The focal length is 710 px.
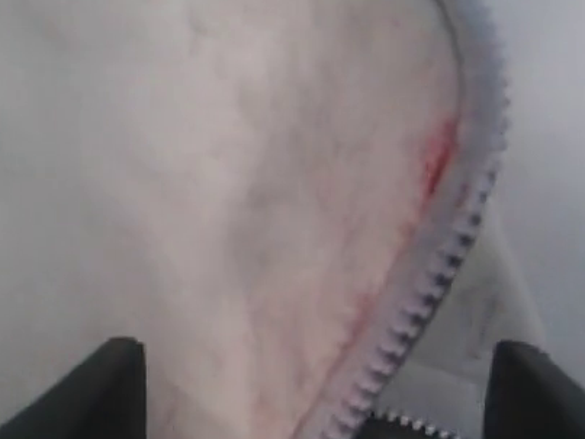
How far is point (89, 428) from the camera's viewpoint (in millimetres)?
92

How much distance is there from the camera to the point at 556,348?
248 mm

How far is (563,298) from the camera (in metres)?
0.253

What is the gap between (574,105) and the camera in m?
0.260

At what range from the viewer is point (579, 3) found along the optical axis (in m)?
0.263

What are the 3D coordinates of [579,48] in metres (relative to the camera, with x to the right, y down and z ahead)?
(0.106, -0.063, 0.261)

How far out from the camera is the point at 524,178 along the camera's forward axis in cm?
25.8

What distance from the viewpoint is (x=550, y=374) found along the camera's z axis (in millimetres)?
105

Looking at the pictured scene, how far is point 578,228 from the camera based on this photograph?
256 mm

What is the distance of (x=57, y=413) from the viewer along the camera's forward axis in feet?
0.297
